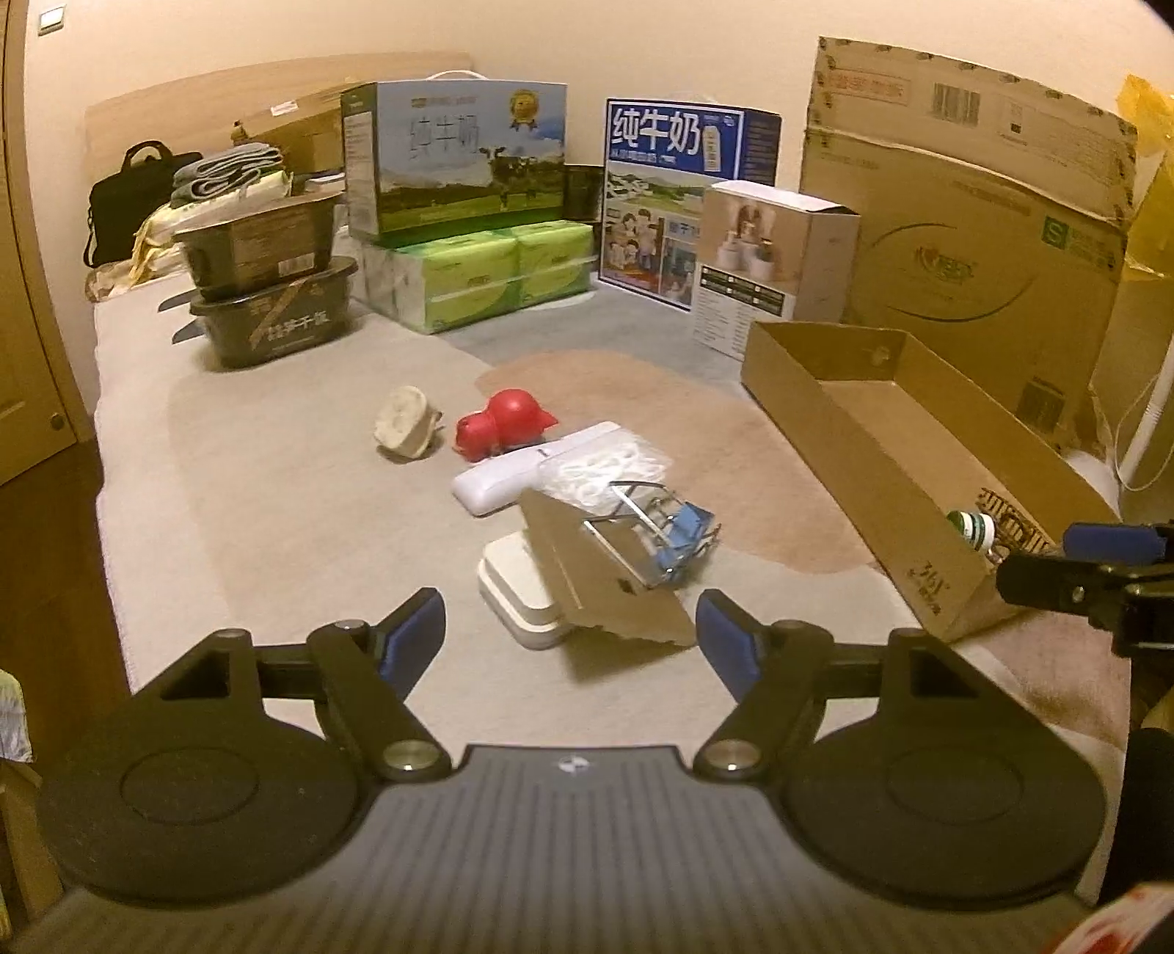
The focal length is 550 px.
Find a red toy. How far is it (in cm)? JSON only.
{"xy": [511, 422], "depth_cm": 38.7}
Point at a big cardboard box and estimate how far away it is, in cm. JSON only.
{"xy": [907, 442], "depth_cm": 44.2}
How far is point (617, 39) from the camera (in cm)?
119.7
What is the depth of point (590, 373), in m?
0.52
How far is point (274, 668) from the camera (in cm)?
8.1
